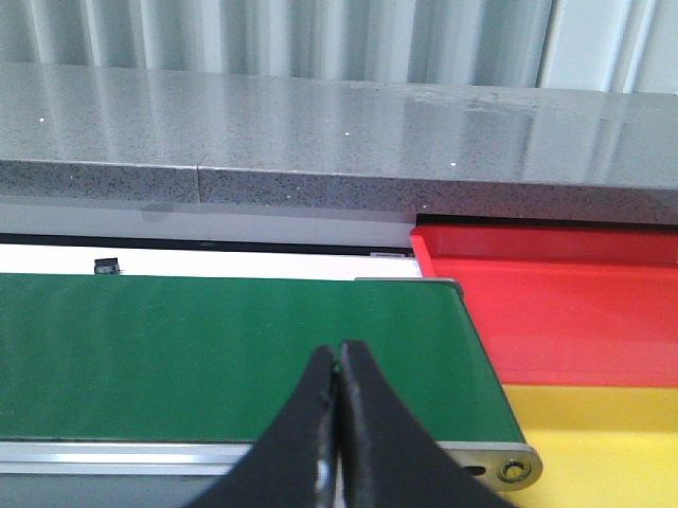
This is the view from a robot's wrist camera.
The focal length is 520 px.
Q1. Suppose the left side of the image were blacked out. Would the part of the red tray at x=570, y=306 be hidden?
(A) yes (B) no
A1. (B)

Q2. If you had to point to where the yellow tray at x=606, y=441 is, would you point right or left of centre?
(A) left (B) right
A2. (B)

